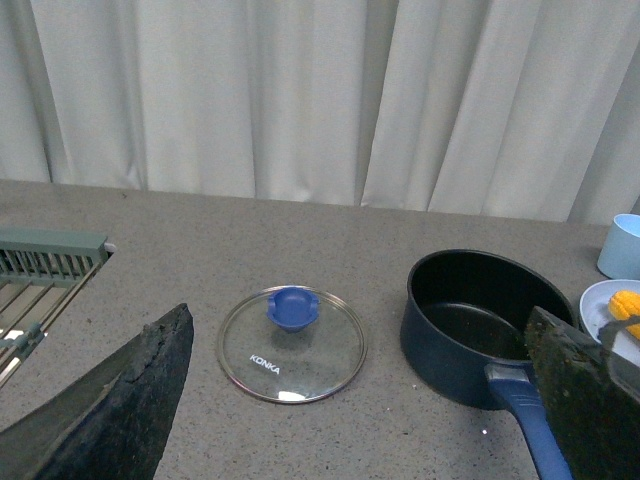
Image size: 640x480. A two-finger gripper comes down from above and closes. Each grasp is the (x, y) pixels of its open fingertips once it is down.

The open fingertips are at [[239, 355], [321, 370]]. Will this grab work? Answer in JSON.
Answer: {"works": false, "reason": "misses"}

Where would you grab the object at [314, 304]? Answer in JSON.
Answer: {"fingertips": [[257, 325], [326, 328]]}

